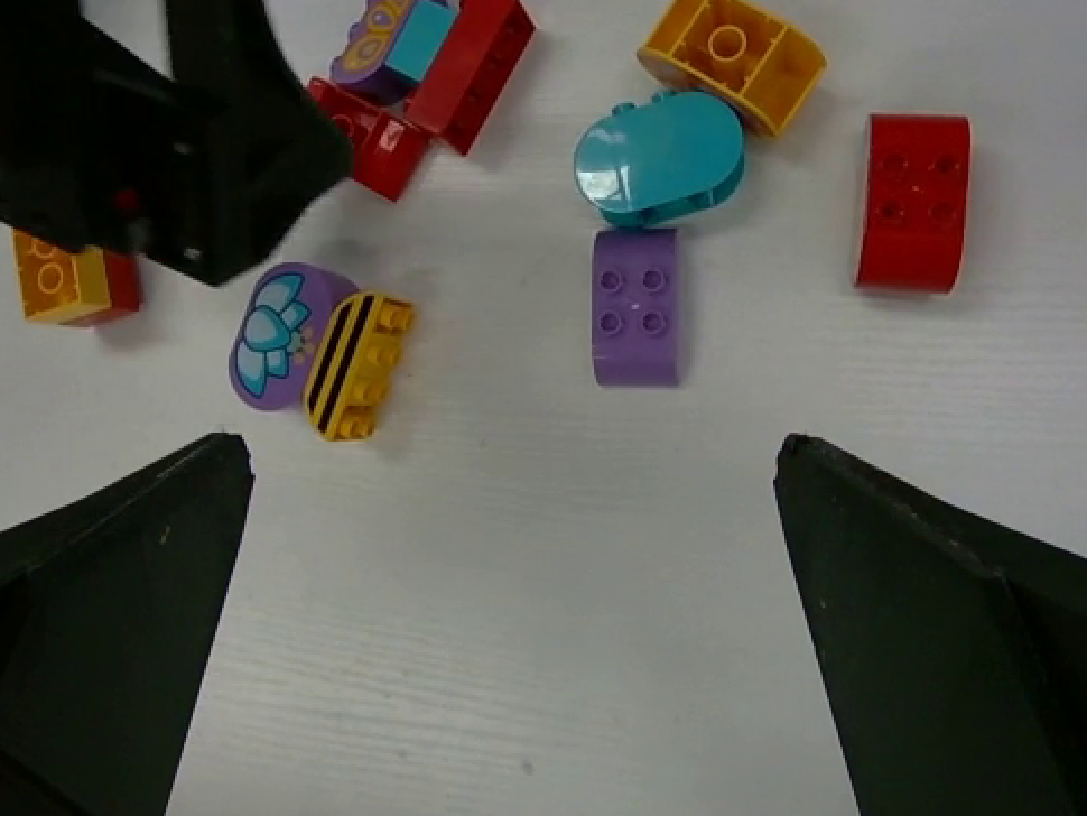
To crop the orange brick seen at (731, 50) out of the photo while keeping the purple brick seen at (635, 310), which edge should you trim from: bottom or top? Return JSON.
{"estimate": "top"}

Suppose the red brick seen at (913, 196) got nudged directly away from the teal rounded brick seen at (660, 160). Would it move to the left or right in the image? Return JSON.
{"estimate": "right"}

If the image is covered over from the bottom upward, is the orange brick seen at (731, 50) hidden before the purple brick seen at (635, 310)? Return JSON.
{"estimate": "no"}

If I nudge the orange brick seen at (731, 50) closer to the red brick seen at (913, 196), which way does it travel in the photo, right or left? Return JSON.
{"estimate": "right"}

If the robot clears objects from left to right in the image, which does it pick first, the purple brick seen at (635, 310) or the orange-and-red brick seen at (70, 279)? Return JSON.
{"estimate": "the orange-and-red brick"}

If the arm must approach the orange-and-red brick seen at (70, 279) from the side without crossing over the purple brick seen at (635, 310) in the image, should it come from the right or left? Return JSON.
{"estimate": "left"}

